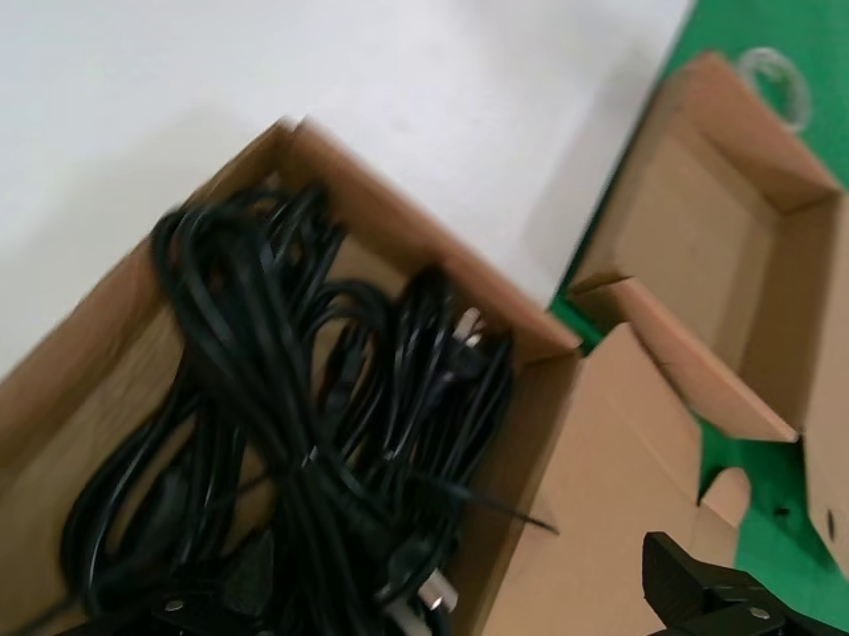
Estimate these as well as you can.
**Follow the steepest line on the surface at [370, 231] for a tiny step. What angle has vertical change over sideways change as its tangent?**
84 degrees.

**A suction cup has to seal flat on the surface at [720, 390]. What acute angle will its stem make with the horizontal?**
0 degrees.

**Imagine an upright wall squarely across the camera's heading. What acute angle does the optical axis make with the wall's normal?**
62 degrees.

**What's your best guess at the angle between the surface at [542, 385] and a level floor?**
76 degrees.

